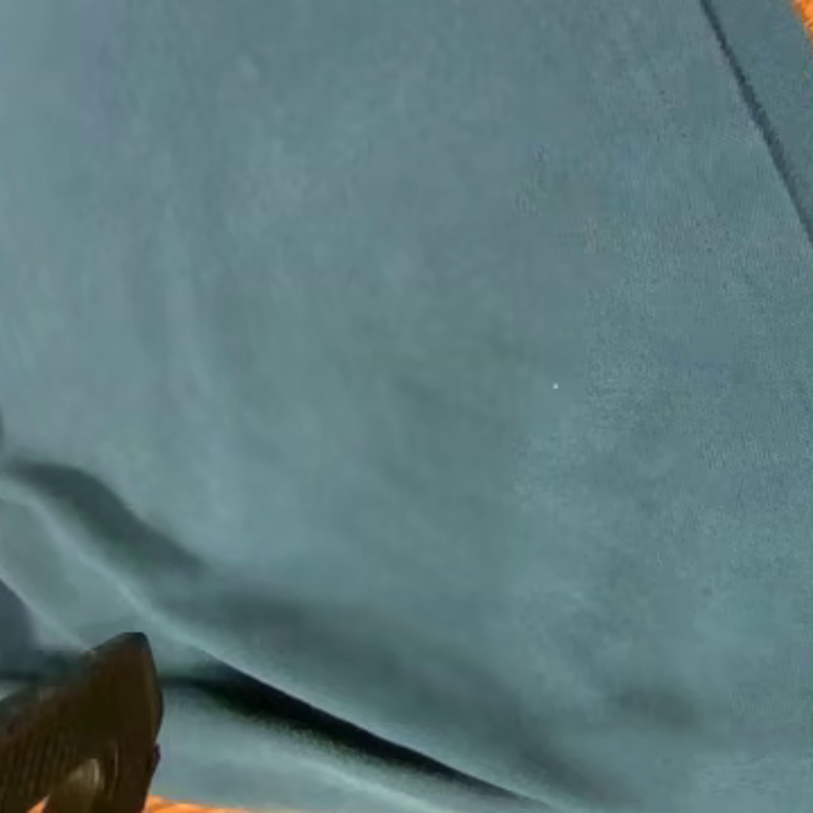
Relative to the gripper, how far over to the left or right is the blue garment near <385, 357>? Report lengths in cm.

4.1 centimeters left.

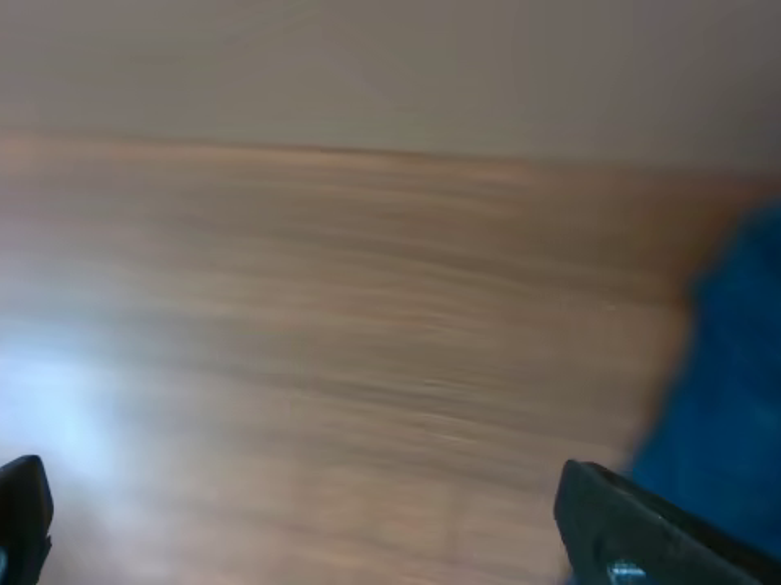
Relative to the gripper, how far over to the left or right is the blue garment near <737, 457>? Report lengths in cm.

27.8 centimeters right.

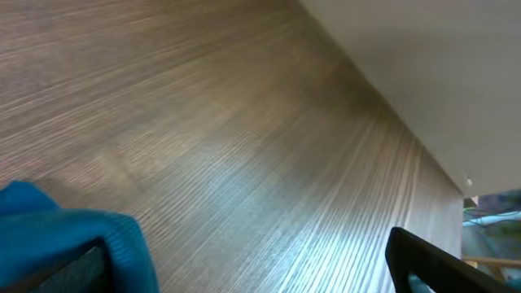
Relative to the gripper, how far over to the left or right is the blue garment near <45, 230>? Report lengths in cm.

14.2 centimeters left.

